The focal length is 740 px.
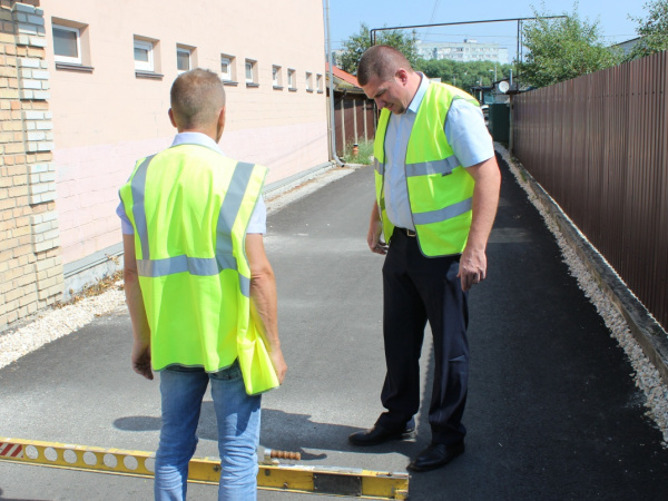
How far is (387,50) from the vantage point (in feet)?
11.6

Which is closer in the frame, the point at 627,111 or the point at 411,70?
the point at 411,70

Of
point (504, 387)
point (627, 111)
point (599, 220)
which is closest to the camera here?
point (504, 387)

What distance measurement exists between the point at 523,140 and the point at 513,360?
1549 cm

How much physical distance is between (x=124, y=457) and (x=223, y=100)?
190 centimetres

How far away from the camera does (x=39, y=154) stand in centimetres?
682

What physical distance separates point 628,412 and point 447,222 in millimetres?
1760

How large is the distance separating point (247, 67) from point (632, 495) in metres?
14.0

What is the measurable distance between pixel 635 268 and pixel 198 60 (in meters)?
8.42

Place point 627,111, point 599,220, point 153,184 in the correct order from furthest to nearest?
point 599,220 → point 627,111 → point 153,184

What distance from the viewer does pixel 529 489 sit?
137 inches

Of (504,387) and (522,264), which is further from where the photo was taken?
(522,264)

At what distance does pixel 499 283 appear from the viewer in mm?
7585

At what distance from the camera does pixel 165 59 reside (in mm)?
10753

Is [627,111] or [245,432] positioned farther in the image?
[627,111]

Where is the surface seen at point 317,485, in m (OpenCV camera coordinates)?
(-0.07, 1.08, 3.39)

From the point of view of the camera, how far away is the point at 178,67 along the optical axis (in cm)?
1182

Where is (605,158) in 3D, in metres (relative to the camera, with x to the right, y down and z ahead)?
(2.80, -0.95, 7.77)

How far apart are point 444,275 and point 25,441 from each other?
2275 mm

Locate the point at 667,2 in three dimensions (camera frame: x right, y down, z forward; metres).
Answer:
(9.35, -6.95, 21.12)

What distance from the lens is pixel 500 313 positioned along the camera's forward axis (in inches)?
255

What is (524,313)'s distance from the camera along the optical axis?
21.1ft

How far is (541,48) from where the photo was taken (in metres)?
30.7
